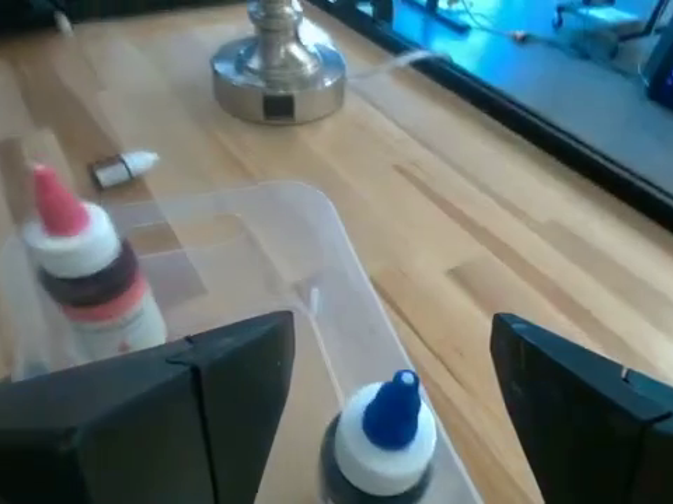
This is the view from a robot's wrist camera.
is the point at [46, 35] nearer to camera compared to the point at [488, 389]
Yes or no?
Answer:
No
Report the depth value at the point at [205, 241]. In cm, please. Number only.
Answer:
31
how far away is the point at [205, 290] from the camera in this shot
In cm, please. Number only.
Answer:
28
